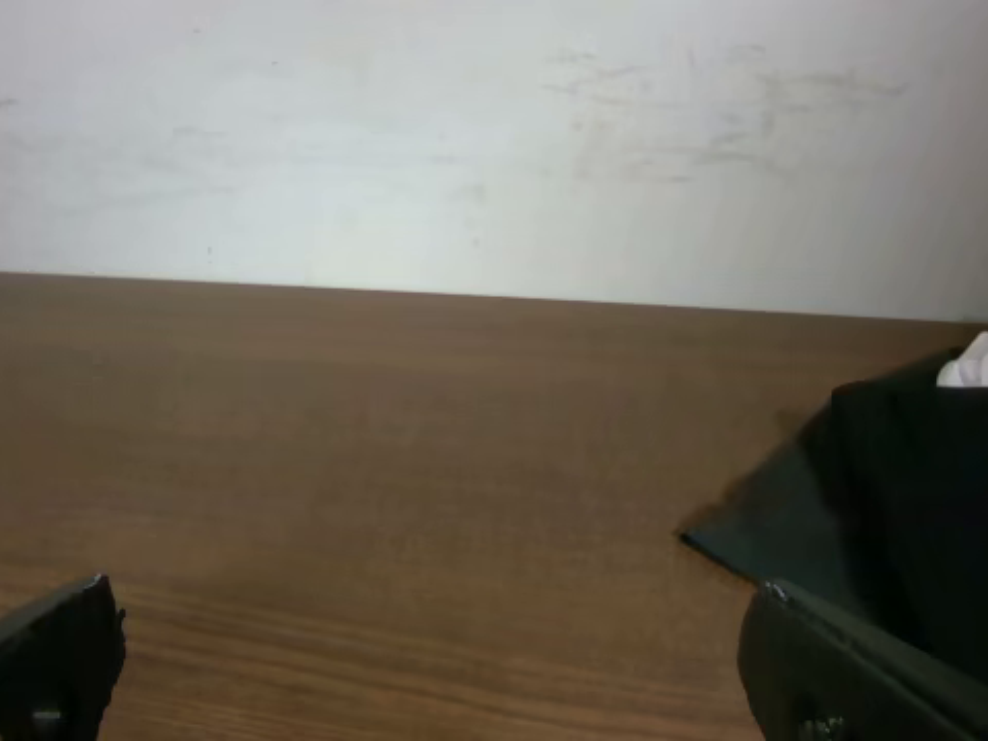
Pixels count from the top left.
[INFO] L/R offset from the jaws to the black shorts @ (984, 513) (cm; count right as positive): 28.0
[INFO] jaw tips to the black shorts @ (984, 513) forward along the approach axis (cm): 20.5
